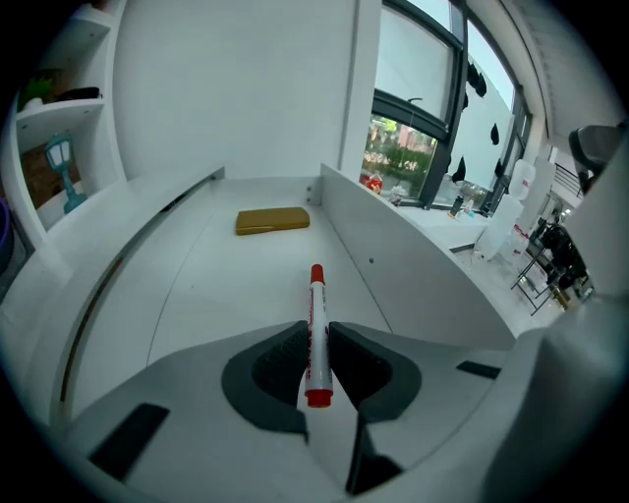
Q: Please report the distance between the lens and the red-capped marker near (316, 294). Measure in centimeters. Format: JSON
A: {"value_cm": 13.8}
Q: What is the Euclidean distance between the red-capped marker near (316, 294) and point (203, 223), in centimeters? Format: JSON
A: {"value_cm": 28.2}
Q: What's the as-the-crow-flies distance from point (237, 219) to point (366, 274), in centimeters? Format: JSON
A: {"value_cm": 25.5}
Q: Please give distance of point (215, 184) from point (268, 183). Measure in centimeters. Format: JSON
A: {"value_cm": 12.7}
Q: What's the distance to point (422, 312) from the camera position, in centimeters? Format: JSON
A: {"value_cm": 10.9}
Q: Relative to the camera, is point (215, 184) nearer than point (366, 274)? Format: JSON
A: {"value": false}
Q: please estimate depth for point (268, 183)
Measure in centimeters. Format: JSON
A: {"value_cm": 32.6}
Q: Give the depth of point (237, 219) relative to the camera. Measure in centimeters. Format: JSON
A: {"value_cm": 27.1}
